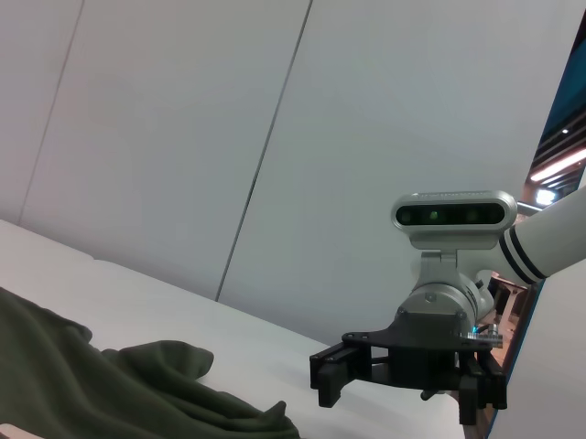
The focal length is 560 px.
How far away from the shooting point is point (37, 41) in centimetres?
96.7

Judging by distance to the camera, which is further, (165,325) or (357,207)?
(357,207)

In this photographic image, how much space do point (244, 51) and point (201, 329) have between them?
454 mm

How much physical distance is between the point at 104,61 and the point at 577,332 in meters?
0.983

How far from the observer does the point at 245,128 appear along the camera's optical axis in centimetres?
89.6

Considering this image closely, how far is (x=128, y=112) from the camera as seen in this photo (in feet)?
3.077

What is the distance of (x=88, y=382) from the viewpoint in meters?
0.440

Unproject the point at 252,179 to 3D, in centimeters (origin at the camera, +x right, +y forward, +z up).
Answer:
(-5.6, 89.6, 7.0)

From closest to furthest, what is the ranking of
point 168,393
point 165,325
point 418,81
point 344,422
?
point 168,393 → point 344,422 → point 165,325 → point 418,81

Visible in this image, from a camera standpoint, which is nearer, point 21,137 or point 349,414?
point 349,414

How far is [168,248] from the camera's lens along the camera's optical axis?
92.7cm

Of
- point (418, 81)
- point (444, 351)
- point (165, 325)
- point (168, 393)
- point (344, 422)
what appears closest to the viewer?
point (444, 351)

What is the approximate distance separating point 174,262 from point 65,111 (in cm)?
32.3

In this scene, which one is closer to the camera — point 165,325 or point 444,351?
point 444,351

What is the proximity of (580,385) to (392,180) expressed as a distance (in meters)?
0.569

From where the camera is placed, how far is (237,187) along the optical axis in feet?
2.956

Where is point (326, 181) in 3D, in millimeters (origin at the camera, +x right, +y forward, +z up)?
(61, 871, 65)

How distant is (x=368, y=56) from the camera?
85.5 cm

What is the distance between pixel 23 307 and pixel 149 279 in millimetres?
318

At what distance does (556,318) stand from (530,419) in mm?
197

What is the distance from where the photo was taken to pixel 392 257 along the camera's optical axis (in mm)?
853

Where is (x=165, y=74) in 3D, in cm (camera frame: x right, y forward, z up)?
(-20.0, 92.3, 24.5)

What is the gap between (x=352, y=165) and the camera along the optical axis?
86.2cm
